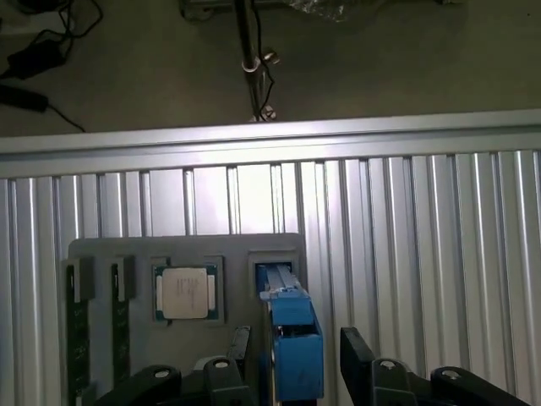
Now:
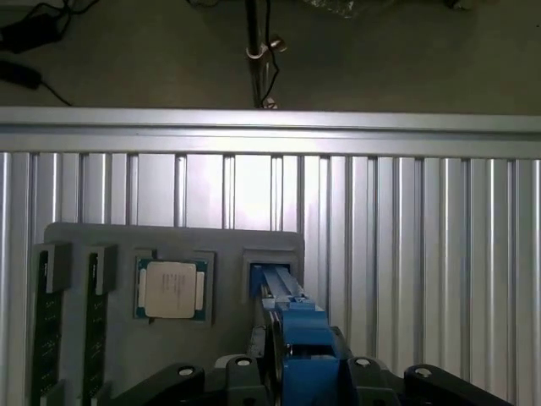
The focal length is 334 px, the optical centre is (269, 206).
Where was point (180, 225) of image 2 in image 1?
[191, 233]
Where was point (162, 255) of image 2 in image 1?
[175, 262]
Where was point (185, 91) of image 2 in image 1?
[186, 104]
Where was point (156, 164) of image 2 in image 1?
[166, 179]
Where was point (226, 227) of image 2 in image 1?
[233, 232]
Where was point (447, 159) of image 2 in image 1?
[433, 156]
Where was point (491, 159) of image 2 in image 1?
[475, 153]
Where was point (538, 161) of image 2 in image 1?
[519, 152]
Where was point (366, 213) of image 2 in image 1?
[361, 211]
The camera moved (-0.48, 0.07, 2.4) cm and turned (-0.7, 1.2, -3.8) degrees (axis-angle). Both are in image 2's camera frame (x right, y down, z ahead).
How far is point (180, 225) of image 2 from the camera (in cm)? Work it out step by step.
Match in image 1: (191, 233)
Lens distortion: small
With the camera's turn undone = (191, 233) rotated by (0.7, -1.2, 3.8) degrees = (182, 224)
Shift in x = 182 - 180 = 2 px, too small to triangulate
Depth ≈ 27.0 cm
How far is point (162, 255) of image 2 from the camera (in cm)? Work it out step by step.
Match in image 1: (175, 262)
Lens distortion: small
With the camera's turn undone = (175, 262) rotated by (0.7, -1.2, 3.8) degrees = (164, 252)
Shift in y = 252 - 255 = -3 px, too small to triangulate
Depth ≈ 26.4 cm
